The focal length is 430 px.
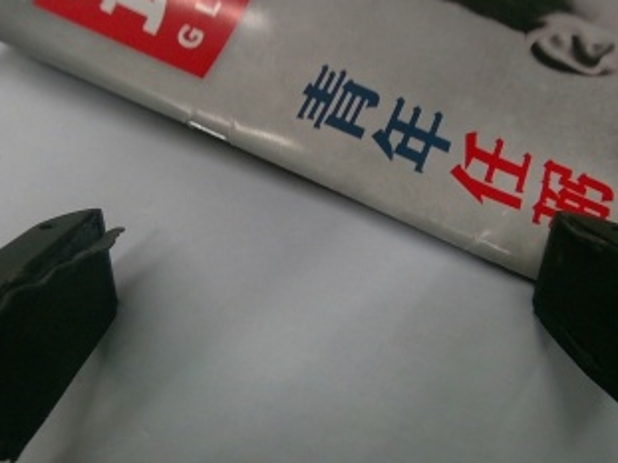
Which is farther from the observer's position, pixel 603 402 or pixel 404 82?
pixel 404 82

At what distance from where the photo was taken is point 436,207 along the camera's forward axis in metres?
0.104

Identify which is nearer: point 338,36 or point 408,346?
point 408,346

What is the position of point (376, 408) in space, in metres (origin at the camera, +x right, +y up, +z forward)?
(0.014, -0.036, 0.088)

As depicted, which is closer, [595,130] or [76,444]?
[76,444]

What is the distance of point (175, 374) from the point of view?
0.292 ft

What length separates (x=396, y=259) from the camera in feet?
0.333

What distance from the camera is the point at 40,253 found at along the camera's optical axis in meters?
0.066

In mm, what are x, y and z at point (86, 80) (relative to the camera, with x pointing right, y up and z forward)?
(-58, 40, 111)

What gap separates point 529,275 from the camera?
0.089 m

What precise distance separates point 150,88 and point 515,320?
0.329ft

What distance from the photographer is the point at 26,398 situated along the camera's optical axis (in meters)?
0.061

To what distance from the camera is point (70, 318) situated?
0.070 m

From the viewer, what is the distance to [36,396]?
6.3 centimetres

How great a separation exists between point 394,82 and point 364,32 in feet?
0.057

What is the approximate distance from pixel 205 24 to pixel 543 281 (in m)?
0.100

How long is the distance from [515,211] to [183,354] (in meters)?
0.076

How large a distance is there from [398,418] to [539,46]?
0.347ft

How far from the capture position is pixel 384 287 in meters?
0.098

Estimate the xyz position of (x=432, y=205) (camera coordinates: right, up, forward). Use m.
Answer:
(0.029, 0.006, 0.104)

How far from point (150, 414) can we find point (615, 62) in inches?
5.83
